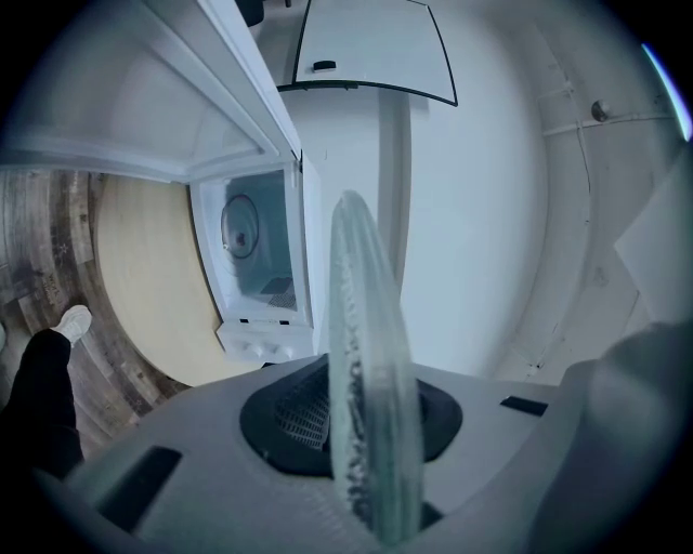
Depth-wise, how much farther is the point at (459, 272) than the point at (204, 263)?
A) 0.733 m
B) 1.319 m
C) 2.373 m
A) 0.733 m
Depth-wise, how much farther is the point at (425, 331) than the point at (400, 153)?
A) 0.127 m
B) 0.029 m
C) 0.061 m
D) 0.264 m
D) 0.264 m
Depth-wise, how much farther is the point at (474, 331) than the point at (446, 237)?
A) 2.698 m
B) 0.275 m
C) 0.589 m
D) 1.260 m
B) 0.275 m
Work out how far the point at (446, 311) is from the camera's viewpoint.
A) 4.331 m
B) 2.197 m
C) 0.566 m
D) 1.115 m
D) 1.115 m
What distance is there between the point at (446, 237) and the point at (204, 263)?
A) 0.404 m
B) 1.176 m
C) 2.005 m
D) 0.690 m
B) 1.176 m
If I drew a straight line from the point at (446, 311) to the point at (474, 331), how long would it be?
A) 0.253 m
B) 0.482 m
B) 0.482 m
